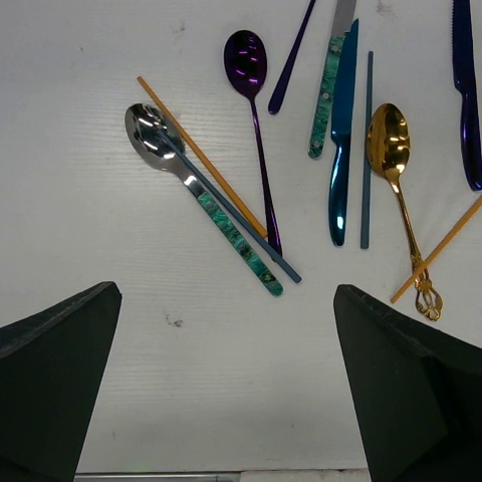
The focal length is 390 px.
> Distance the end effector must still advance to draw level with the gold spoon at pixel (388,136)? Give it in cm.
21.0 cm along the approach axis.
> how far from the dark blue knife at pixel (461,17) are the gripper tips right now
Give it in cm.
The gap is 38.9 cm.
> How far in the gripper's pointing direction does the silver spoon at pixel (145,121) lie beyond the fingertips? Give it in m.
I'd say 0.212 m.
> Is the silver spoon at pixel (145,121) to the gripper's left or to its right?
Looks like left.
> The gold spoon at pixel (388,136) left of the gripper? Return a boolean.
false
